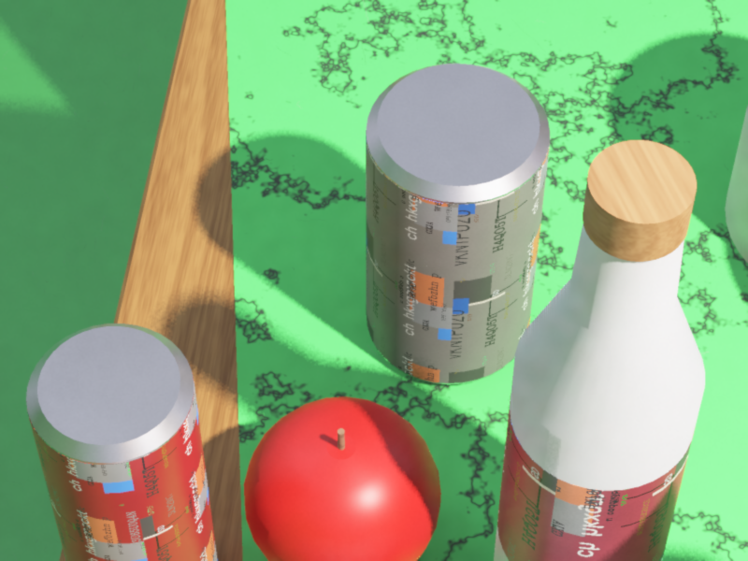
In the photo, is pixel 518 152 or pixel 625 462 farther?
pixel 518 152

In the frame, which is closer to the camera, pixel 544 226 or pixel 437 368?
pixel 437 368

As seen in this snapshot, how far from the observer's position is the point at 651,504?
2.071 ft

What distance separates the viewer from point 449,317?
0.736 meters

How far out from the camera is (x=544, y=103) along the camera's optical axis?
86.7 centimetres

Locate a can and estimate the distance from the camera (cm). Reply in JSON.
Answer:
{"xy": [453, 220], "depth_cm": 68.9}

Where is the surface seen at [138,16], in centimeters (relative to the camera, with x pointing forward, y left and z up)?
(173.9, 20.9, 23.4)

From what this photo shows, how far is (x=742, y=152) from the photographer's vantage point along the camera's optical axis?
0.790 meters

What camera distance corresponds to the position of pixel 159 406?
61.3cm

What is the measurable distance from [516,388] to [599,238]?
3.28 inches

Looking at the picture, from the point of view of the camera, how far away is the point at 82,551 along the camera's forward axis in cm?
65.8

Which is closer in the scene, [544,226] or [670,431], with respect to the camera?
[670,431]

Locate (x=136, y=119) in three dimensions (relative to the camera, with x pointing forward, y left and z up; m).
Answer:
(1.667, 0.202, 0.137)

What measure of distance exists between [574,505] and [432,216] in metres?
0.122

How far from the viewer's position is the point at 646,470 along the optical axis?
610 mm

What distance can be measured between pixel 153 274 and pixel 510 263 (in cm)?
16.8

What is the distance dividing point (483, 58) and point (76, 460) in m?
0.348

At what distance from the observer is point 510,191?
685 millimetres
